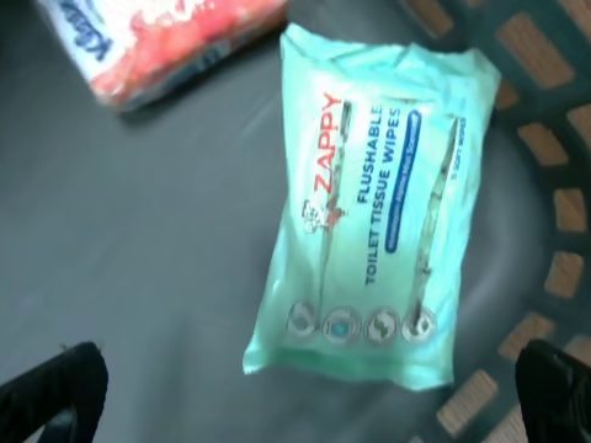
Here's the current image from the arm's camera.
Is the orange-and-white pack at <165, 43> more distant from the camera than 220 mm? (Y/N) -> N.
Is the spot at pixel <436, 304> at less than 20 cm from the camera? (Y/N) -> Y.
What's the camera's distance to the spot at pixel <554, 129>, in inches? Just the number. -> 5.2
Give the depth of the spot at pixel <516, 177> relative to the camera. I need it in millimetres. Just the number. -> 157
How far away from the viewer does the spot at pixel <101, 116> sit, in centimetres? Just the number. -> 15.4
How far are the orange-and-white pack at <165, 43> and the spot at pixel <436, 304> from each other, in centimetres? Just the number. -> 12.9
